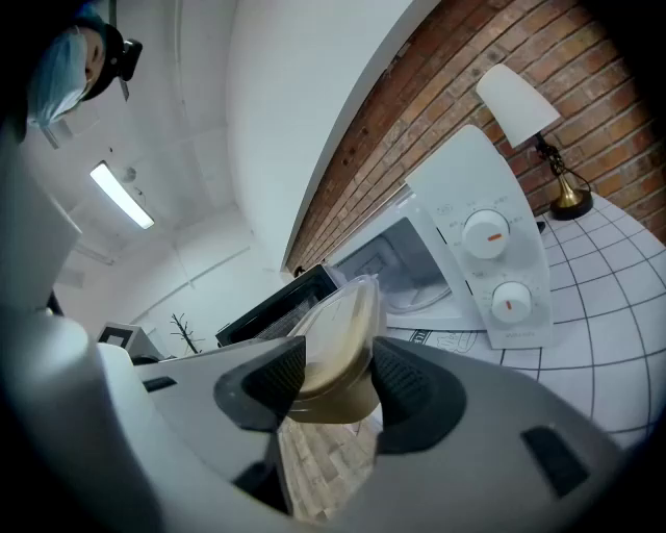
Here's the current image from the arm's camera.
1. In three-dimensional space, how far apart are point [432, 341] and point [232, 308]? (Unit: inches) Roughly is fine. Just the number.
112
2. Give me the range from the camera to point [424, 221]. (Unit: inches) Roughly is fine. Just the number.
7
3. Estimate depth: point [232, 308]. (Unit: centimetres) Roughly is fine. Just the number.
230
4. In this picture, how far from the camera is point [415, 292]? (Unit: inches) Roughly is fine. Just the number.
15
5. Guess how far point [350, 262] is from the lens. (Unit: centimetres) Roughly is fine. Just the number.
48
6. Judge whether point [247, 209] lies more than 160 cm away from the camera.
yes
